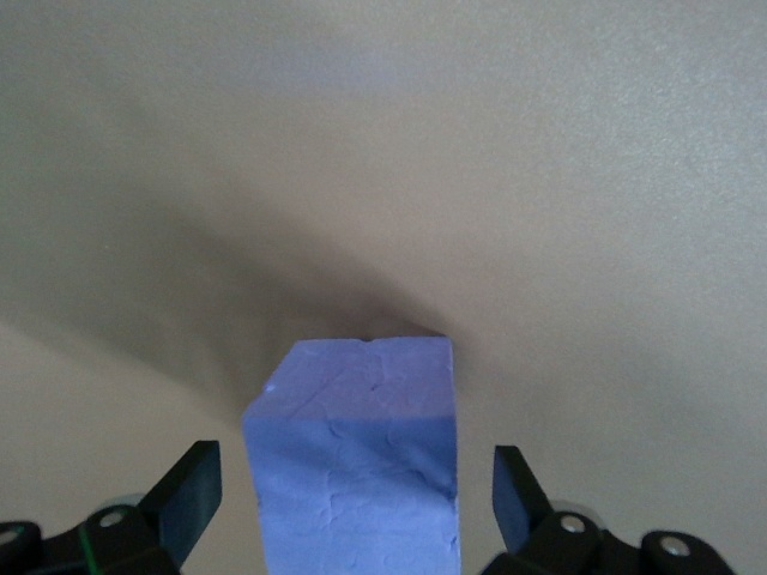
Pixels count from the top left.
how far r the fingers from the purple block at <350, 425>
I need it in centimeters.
about 5.1 cm
